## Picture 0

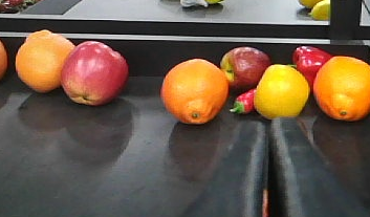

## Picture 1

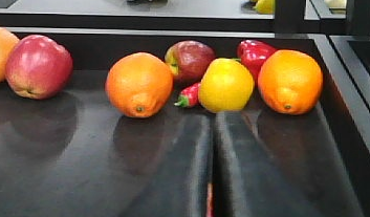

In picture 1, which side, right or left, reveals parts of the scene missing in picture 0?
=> Right.
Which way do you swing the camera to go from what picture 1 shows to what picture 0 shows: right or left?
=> Left.
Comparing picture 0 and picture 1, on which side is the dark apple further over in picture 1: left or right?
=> Left.
